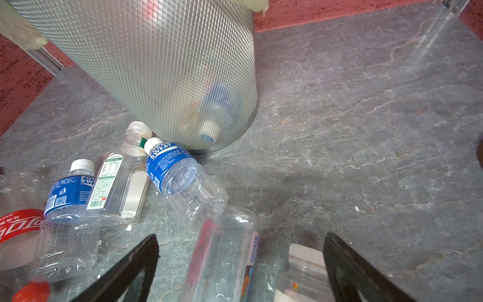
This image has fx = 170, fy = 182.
Q: Trimming one side off the image so that the white cap seen at x=79, y=164 is cut out, which side goes, the left or right?
A: Left.
Q: Measuring x from the photo's centre, increasing to the left, is the white cap seen at x=79, y=164's horizontal error positive or negative?
A: Positive.
